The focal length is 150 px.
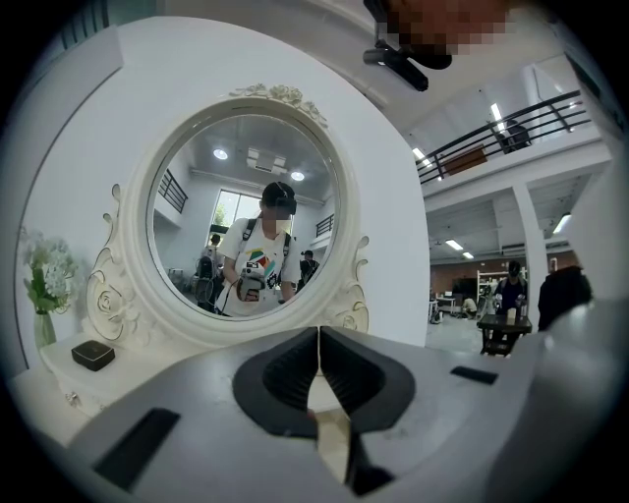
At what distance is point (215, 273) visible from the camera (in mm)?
258

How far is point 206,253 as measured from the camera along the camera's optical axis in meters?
0.255

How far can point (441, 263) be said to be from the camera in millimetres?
4594

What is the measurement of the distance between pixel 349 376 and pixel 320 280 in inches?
9.98

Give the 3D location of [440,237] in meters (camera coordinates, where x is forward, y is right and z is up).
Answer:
(3.272, 3.376, 0.401)

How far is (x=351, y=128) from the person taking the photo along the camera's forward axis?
1.588 ft

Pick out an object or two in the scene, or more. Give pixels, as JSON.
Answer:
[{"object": "oval mirror", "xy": [241, 212]}]

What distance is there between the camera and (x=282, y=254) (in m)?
0.324

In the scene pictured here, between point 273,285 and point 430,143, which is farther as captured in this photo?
point 430,143

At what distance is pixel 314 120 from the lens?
1.151ft

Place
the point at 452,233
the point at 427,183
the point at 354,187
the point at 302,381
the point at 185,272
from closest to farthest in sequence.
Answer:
the point at 302,381 → the point at 185,272 → the point at 354,187 → the point at 427,183 → the point at 452,233

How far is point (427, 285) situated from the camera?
2.150 feet

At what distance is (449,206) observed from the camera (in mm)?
1901

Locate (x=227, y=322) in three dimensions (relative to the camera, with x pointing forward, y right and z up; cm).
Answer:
(23.6, -16.2, -13.1)

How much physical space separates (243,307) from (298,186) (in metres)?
0.318

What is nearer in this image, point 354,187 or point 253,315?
point 253,315

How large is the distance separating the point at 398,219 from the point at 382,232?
5.88 inches

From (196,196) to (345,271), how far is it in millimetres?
373
